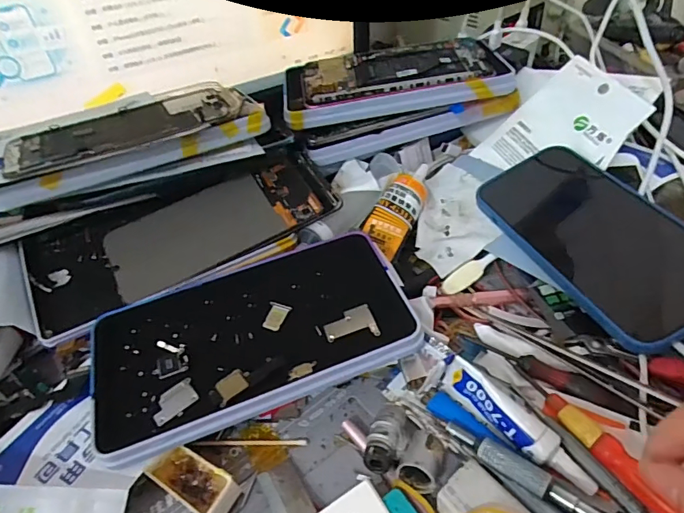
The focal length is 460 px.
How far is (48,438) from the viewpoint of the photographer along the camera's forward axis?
0.825 feet

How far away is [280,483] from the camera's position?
9.59 inches

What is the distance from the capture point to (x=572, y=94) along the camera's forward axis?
36.1 centimetres

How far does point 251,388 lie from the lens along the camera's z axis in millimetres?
253

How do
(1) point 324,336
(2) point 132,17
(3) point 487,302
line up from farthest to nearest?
(2) point 132,17 → (3) point 487,302 → (1) point 324,336

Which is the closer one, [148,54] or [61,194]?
[61,194]

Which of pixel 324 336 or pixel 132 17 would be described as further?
pixel 132 17

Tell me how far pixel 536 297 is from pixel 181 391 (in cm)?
22.9

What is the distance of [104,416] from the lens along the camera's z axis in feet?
0.812

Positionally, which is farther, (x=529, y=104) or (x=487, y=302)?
(x=529, y=104)

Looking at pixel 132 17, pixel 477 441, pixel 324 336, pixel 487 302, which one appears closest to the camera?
pixel 477 441

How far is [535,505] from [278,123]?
0.314 metres

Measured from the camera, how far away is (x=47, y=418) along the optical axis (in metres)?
0.261

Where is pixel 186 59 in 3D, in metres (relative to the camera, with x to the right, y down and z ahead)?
(-0.130, -0.165, 0.384)

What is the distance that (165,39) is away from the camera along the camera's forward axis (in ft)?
1.198

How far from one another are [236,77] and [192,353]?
10.24 inches

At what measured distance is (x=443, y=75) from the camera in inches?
14.74

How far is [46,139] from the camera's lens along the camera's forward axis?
319 mm

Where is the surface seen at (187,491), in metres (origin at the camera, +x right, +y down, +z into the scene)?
(-0.080, 0.123, 0.239)

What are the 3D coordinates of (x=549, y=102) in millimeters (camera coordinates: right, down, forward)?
(168, -124, 371)

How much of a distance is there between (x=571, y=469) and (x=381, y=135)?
274mm

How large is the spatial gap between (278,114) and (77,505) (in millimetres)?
296

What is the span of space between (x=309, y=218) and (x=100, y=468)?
7.87 inches
